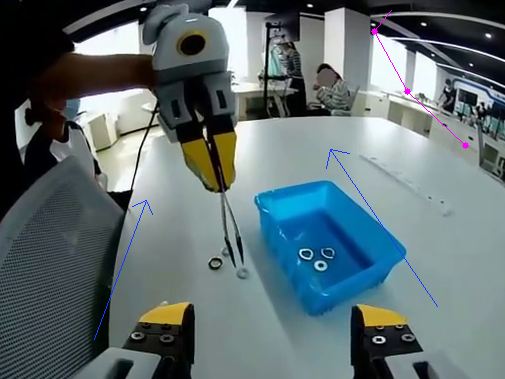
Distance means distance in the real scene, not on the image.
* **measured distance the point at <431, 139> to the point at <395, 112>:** 0.918 m
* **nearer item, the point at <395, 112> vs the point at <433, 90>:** The point at <395, 112>
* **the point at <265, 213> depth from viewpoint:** 0.253 m
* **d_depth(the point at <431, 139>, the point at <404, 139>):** 1.123 m
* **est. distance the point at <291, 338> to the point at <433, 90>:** 6.424 m
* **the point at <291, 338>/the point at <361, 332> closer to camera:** The point at <361, 332>
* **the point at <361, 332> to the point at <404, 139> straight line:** 0.916 m
